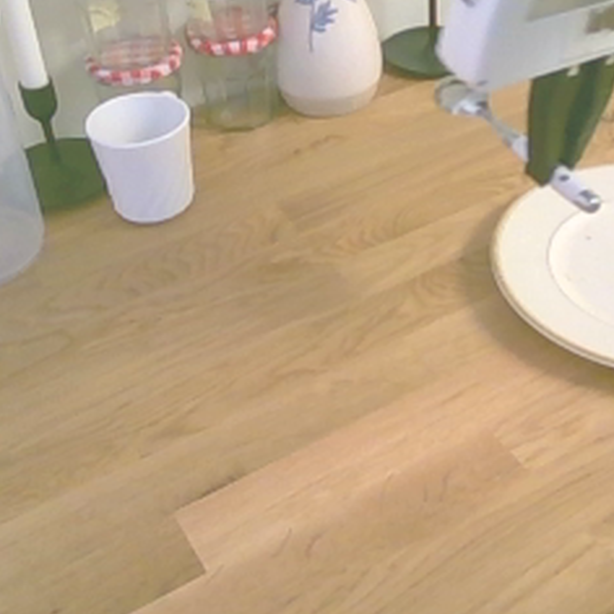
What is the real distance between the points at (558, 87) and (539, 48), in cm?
4.8
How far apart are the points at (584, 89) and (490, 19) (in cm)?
12.1
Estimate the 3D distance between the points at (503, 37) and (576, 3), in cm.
5.1
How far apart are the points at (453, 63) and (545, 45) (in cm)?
5.3
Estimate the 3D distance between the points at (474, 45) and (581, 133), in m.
0.140
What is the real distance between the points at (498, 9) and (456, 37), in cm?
2.9
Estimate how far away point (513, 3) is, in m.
0.518
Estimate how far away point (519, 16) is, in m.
0.530
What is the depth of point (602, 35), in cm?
57.6
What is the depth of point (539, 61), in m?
0.557
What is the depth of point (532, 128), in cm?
63.5
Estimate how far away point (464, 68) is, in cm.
53.2
